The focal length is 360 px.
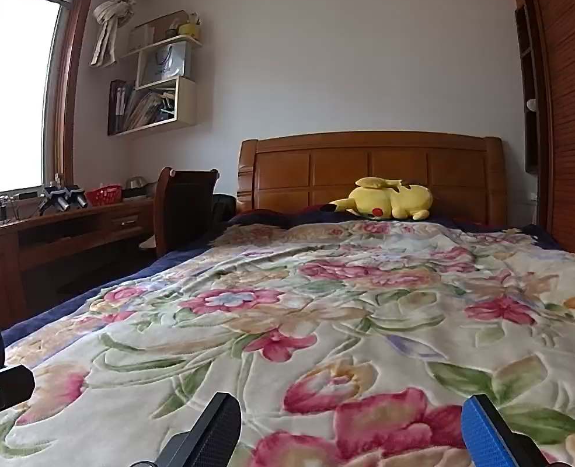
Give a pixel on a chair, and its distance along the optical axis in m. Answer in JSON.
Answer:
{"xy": [184, 206], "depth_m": 1.523}

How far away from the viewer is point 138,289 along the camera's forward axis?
0.938 meters

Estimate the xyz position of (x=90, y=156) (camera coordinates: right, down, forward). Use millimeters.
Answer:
(-1225, -527, 2017)

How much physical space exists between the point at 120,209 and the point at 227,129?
31.37 inches

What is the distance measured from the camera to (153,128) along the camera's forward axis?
2187mm

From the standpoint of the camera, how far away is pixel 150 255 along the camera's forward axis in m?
1.763

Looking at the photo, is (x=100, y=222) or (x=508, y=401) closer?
(x=508, y=401)

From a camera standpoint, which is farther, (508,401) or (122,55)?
(122,55)

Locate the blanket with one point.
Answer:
(383, 316)

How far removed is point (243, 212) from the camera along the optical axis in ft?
6.222

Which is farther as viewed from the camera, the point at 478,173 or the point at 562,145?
the point at 478,173

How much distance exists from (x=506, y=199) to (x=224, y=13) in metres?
2.049

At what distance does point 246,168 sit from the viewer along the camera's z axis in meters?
2.078

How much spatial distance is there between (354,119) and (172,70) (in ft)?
3.729

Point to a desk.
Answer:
(3, 251)

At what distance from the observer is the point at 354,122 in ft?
6.444

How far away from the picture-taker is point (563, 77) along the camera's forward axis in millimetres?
1105

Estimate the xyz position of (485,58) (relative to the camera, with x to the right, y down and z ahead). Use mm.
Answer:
(1026, -1057, 1695)

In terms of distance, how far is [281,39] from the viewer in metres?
2.006

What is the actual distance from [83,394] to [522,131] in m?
2.165
